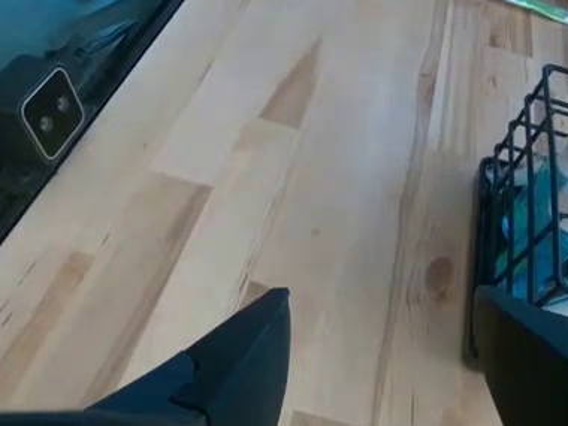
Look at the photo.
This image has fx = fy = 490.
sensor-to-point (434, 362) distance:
10.5 in.
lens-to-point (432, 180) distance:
13.5 in.
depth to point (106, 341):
10.4 in.
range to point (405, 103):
15.2 in.
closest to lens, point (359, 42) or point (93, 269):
Point (93, 269).
